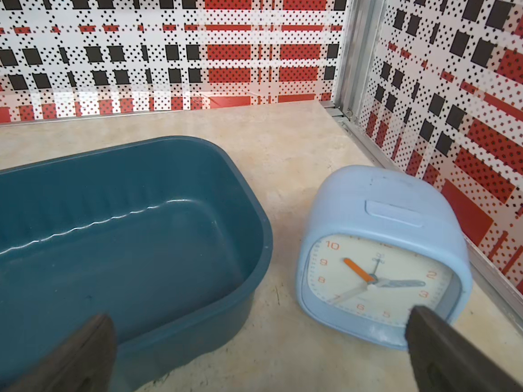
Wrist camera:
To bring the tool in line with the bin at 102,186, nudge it left.
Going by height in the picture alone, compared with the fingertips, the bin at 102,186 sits higher.
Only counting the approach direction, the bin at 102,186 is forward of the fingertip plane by 0.151 m.
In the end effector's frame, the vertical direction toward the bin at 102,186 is down.
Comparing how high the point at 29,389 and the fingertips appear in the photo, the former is lower.
